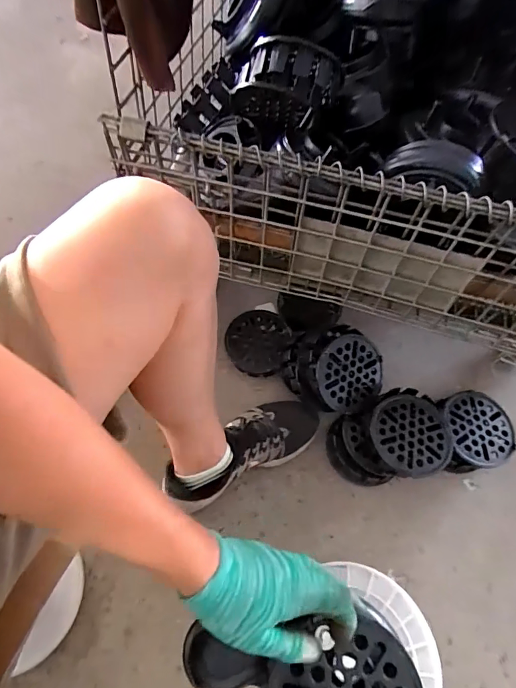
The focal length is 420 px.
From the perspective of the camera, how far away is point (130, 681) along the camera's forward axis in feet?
2.02

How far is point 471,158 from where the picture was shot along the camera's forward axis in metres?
0.51

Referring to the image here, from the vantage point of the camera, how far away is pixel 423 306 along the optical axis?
25.53 inches

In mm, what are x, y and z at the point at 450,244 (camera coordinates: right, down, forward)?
(249, -129, 541)

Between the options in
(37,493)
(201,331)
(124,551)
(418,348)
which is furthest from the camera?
(418,348)

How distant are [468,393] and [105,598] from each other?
700 millimetres

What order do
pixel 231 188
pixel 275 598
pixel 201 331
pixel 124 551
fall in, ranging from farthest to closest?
pixel 231 188
pixel 201 331
pixel 275 598
pixel 124 551

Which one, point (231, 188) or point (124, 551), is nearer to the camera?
point (124, 551)

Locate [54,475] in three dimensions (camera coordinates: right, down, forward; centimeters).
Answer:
(-13.6, 8.8, 27.8)

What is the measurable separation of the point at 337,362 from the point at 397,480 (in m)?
0.24

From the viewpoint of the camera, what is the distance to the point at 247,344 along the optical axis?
2.676 feet

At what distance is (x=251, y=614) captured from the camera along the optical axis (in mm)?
345

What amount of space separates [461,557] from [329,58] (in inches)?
30.58

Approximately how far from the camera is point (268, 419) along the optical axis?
0.71m

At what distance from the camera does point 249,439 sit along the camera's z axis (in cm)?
66.1

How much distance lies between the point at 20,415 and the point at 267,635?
267 millimetres

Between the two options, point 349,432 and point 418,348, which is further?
point 418,348

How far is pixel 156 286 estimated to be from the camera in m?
0.38

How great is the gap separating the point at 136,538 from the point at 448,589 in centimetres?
59.6

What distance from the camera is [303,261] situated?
0.64m

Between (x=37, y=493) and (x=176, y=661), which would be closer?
(x=37, y=493)

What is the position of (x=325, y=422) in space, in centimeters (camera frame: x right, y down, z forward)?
(12.1, 14.2, 75.1)

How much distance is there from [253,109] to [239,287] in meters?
0.34
